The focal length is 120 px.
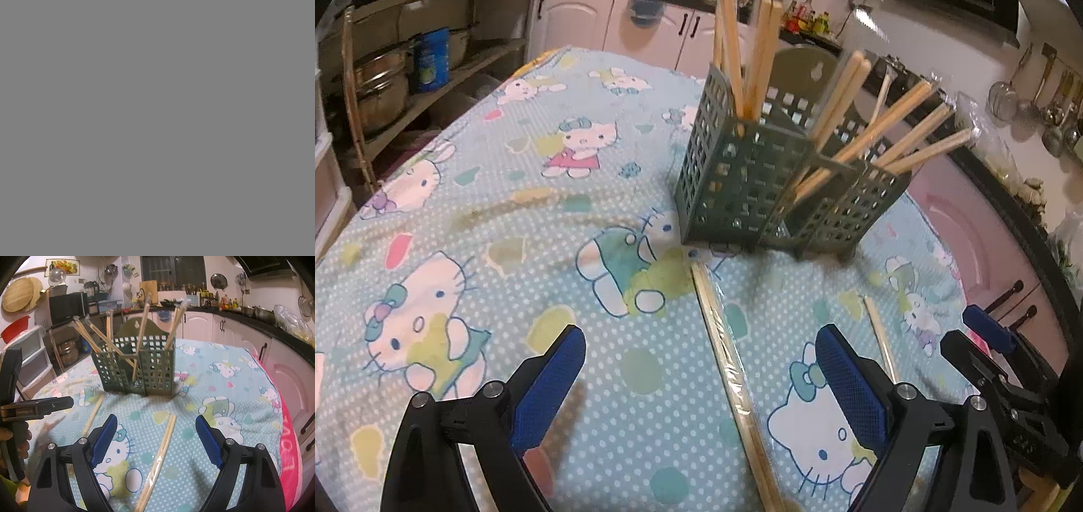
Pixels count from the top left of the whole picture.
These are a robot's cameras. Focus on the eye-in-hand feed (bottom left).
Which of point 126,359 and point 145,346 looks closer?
point 126,359

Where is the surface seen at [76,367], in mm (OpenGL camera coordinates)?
(-348, 81, -440)

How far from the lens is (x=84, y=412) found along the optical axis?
0.759ft

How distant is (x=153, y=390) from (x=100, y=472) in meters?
0.191

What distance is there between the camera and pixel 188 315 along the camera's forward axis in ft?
4.432

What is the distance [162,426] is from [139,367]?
121 mm

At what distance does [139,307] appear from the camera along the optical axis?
1750 mm

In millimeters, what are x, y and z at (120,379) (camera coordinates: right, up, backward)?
(-81, 12, -263)

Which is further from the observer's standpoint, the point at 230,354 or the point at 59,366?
the point at 59,366

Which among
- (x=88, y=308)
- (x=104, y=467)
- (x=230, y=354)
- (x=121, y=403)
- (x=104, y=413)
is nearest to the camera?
(x=104, y=467)

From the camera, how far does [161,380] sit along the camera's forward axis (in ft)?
0.792

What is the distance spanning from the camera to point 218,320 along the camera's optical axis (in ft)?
3.618

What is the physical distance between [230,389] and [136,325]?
27.2 centimetres

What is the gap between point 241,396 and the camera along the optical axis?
9.24 inches

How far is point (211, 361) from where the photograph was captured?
1.252ft

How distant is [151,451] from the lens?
0.163m

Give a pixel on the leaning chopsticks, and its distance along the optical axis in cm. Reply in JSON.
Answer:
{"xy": [90, 340], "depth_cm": 21.5}

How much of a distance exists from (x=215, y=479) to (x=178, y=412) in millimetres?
139
